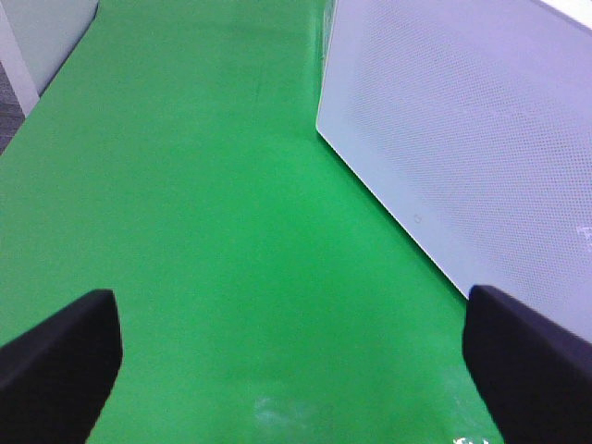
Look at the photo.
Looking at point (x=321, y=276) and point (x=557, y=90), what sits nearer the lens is point (x=557, y=90).
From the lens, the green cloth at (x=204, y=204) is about 468 mm away.
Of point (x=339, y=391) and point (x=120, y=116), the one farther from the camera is point (x=120, y=116).
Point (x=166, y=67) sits 618 mm from the camera.
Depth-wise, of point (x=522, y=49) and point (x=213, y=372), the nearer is point (x=522, y=49).
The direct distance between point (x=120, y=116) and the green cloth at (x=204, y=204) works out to 176 mm.
